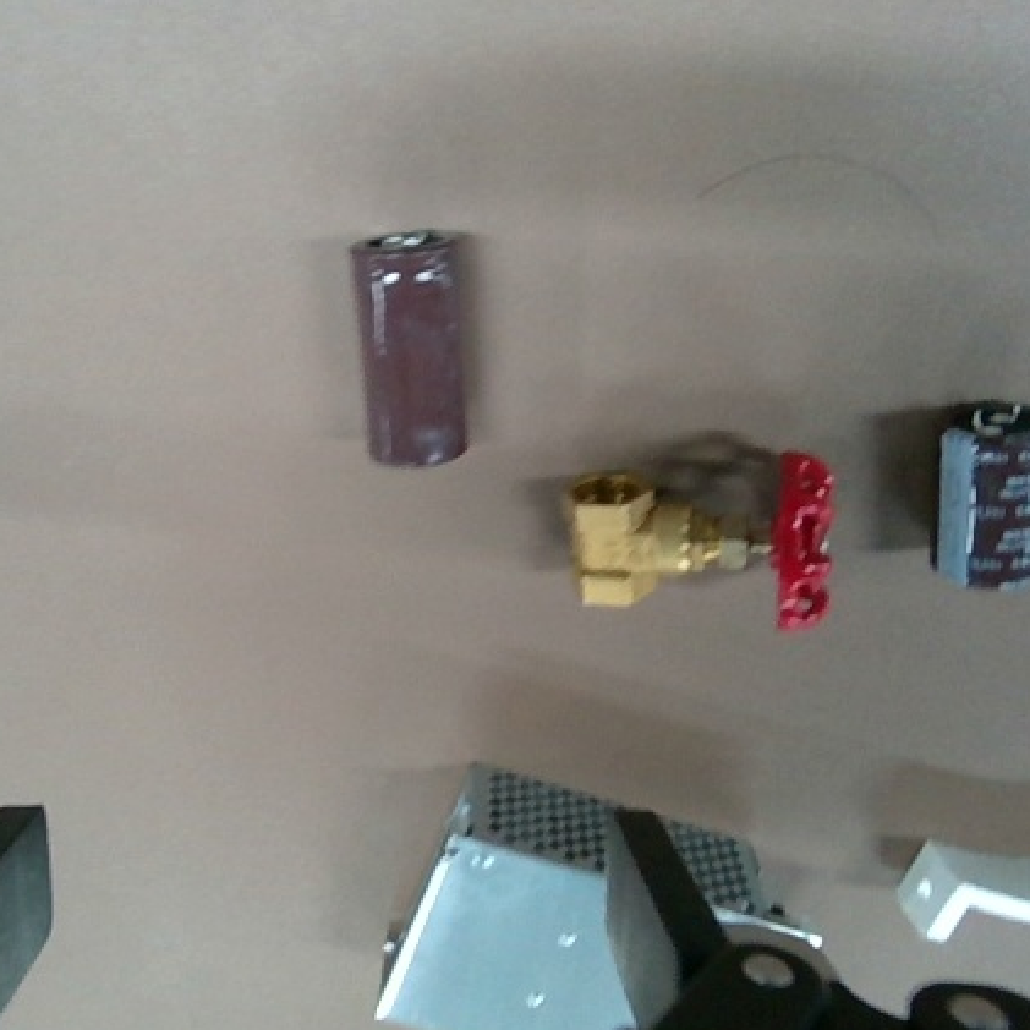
> How wide should I open the fingers to get around the dark maroon capacitor @ (x=404, y=272)? Roughly is fine.
That'd be about 0.03 m.
> Please estimate the real-world length of the dark maroon capacitor @ (x=404, y=272), taking its longest visible dimension. Roughly is fine.
close to 0.06 m
